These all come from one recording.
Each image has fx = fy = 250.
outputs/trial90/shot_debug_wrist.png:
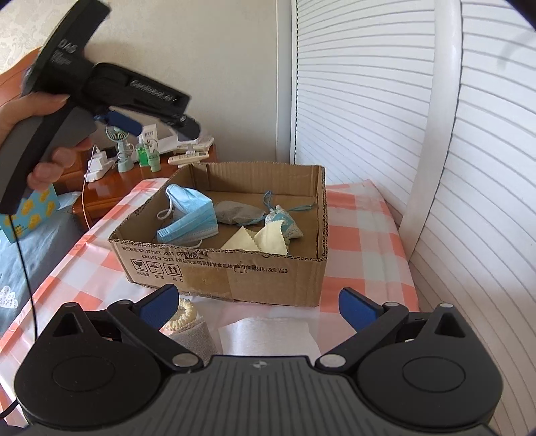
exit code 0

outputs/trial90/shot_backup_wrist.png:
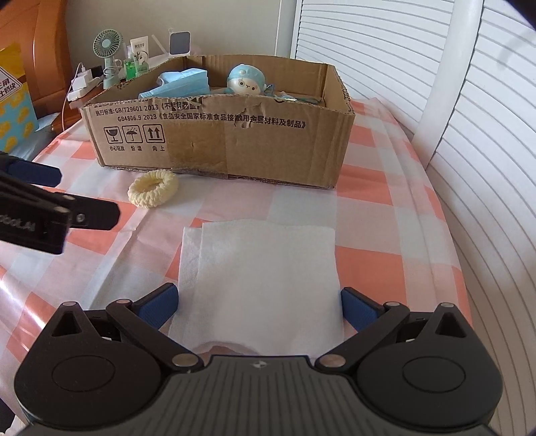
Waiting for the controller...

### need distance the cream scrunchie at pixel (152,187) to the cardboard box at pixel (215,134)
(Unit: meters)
Around 0.072 m.

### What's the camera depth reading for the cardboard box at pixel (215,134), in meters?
It's 0.191 m away.

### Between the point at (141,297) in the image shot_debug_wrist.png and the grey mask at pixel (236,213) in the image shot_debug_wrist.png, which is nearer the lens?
The point at (141,297) in the image shot_debug_wrist.png, it seems.

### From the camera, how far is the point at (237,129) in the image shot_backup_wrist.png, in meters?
Depth: 0.186 m.

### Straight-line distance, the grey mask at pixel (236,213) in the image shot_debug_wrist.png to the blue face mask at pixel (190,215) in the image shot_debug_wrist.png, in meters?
About 0.080 m.

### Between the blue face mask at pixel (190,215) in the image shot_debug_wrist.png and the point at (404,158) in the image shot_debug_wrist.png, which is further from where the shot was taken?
The more distant is the point at (404,158) in the image shot_debug_wrist.png.

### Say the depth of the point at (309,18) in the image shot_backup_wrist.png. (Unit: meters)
Its depth is about 0.620 m.

